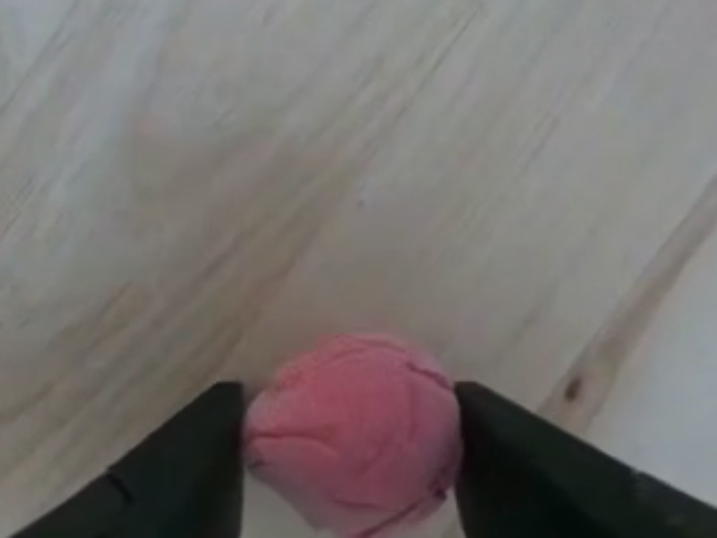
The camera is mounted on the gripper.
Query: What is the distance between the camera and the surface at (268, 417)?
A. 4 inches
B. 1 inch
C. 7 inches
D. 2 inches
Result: A
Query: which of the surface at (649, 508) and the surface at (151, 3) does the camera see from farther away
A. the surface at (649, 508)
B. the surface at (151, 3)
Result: B
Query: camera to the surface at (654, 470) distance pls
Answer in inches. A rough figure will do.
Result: 5 inches
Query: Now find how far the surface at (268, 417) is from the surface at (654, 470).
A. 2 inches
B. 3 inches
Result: B
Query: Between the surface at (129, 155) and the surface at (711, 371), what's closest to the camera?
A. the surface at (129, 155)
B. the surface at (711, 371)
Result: A
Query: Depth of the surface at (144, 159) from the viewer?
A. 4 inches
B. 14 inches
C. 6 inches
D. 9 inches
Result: A
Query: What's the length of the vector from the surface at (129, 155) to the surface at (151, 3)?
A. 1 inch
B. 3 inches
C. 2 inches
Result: A
